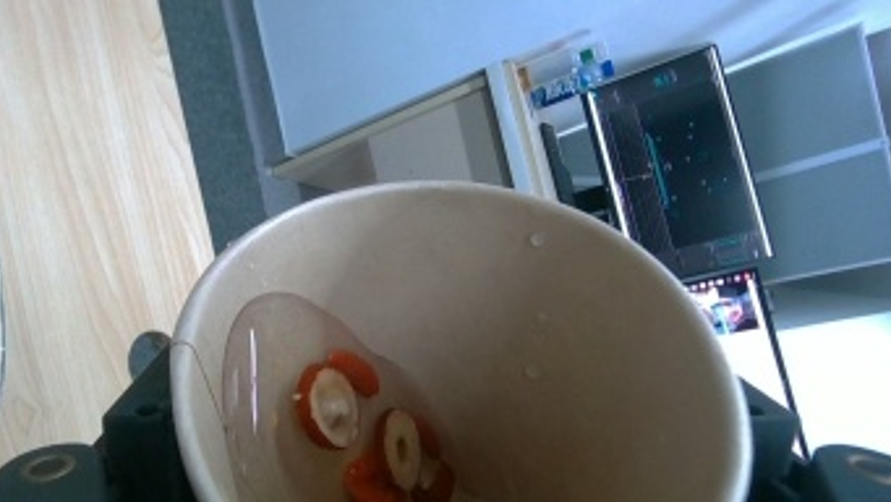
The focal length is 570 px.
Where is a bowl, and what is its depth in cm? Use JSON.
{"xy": [513, 315], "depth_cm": 11.3}
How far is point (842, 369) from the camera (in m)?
2.565
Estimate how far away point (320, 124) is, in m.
1.588
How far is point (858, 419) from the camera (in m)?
2.551
